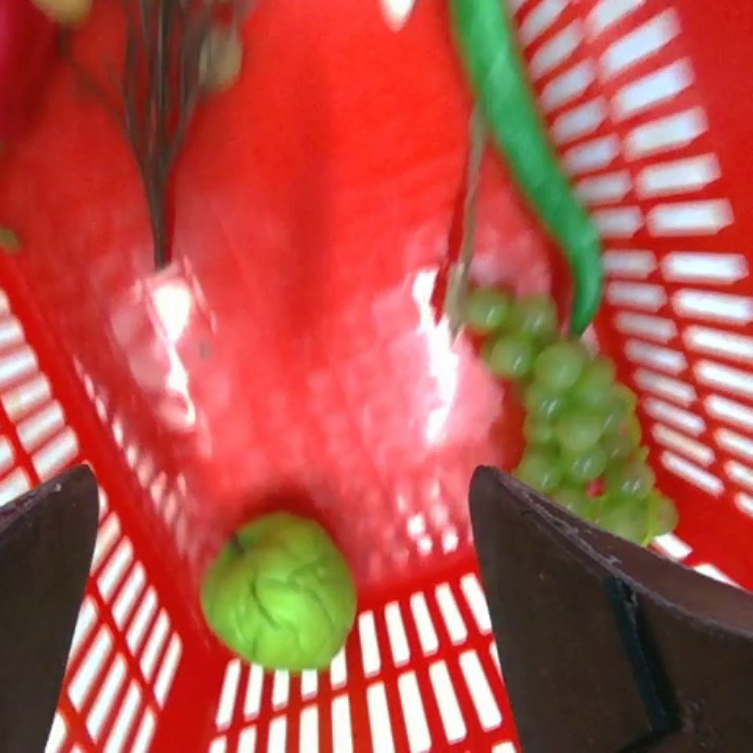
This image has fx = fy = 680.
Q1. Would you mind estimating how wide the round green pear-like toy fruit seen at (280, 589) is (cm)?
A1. 7.0 cm

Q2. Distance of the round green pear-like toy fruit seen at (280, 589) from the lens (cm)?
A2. 29.0 cm

